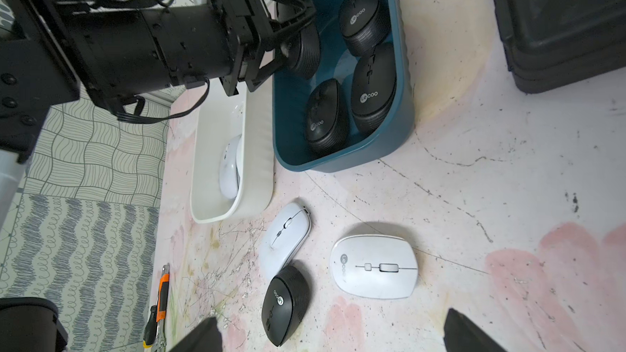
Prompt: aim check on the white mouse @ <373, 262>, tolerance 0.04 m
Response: No.

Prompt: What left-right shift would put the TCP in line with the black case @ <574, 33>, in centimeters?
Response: Right: 13.6 cm.

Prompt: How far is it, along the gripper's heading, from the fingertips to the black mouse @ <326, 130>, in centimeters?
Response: About 21.9 cm.

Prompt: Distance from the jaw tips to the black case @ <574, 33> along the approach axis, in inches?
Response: About 3.7 in.

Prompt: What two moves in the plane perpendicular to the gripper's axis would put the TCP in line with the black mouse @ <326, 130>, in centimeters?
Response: Left: 0.8 cm, then up: 2.6 cm.

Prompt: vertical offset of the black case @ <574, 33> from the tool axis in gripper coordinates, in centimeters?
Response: Up: 10.4 cm.

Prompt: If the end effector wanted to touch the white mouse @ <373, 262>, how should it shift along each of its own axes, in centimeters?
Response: Right: 3.9 cm, then down: 6.6 cm, then forward: 11.2 cm.

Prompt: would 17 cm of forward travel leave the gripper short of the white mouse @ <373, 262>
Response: No.

